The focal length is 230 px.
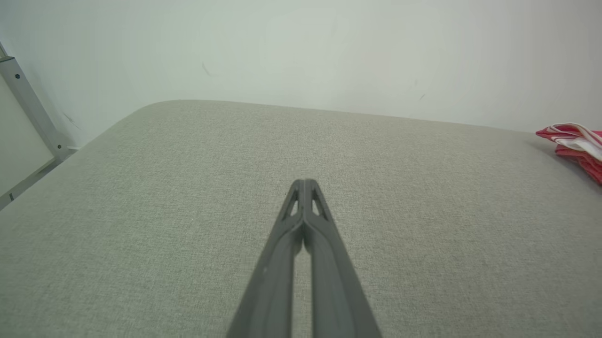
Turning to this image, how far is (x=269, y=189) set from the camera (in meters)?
0.243

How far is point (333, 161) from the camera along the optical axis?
288mm

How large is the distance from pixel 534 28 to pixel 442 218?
2.034 ft

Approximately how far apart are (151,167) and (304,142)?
0.625 ft

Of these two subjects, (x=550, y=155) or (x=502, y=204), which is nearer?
(x=502, y=204)

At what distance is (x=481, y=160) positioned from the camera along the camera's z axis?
0.321 meters

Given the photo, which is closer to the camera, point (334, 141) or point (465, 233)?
point (465, 233)

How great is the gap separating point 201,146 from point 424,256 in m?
0.280

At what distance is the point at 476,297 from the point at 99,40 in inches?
32.72

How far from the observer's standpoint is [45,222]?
0.672 feet

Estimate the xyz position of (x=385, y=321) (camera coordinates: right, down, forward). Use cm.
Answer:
(6.3, 11.5, 15.9)

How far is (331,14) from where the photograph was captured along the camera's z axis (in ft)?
1.633

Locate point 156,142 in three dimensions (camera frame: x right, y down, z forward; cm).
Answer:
(-19.2, -2.6, 30.9)

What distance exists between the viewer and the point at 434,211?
0.768ft

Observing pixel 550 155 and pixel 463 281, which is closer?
pixel 463 281

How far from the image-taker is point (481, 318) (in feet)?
0.535

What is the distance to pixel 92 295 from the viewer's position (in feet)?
0.527

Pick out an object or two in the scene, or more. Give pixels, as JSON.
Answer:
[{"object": "metal frame leg", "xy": [27, 101]}]
